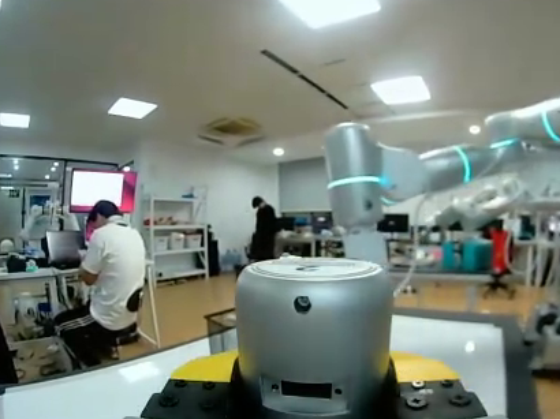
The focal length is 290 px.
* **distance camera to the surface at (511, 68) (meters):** 2.00
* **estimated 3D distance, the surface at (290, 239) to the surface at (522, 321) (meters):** 4.48
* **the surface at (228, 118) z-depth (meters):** 4.21
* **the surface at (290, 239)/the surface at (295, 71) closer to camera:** surface at (295, 71)
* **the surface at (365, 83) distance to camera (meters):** 3.06
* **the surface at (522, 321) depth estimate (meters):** 1.90
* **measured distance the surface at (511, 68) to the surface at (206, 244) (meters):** 5.38
